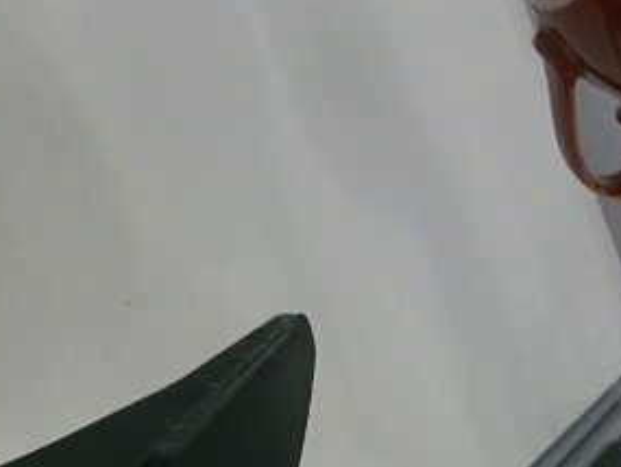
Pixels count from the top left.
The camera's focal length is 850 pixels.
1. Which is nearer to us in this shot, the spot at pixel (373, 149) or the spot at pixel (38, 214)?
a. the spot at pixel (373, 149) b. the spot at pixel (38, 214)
b
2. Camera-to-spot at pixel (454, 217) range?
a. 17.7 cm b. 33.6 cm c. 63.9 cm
c
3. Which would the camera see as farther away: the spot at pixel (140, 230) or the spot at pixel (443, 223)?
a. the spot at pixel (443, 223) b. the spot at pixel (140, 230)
a
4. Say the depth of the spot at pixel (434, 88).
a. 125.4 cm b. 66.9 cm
b
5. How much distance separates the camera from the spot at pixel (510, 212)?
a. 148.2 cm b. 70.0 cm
b
